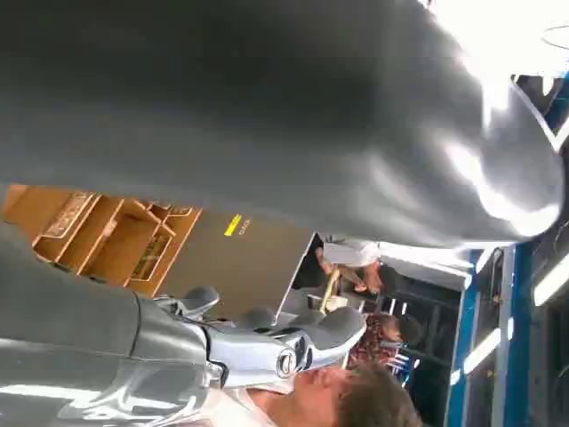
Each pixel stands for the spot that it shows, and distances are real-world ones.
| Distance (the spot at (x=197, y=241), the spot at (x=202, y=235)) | 1.4 cm |
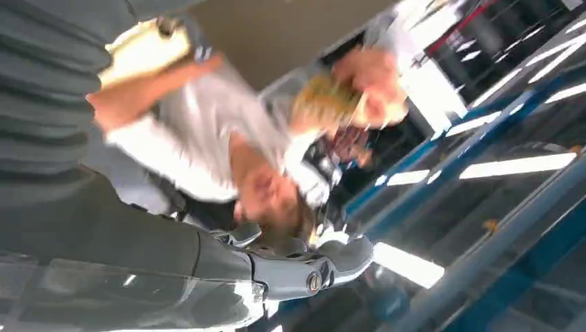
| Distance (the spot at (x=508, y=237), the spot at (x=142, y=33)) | 279.6 cm |
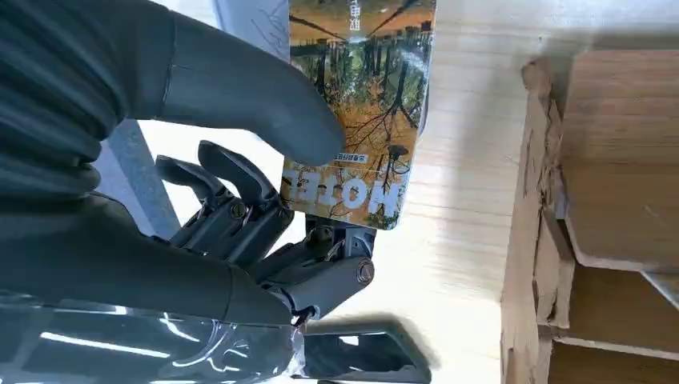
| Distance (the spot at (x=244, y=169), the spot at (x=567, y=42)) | 13.2 cm |
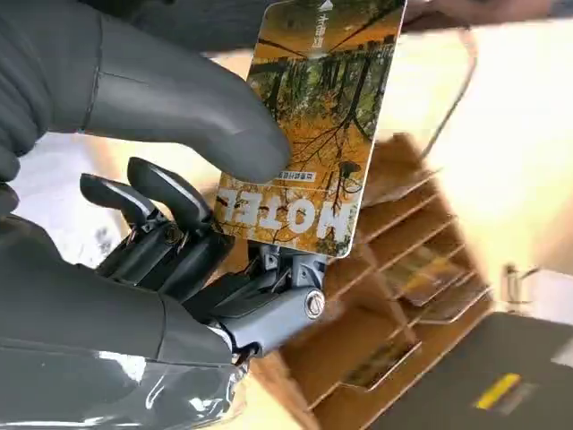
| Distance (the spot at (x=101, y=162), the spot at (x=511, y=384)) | 47.9 cm |
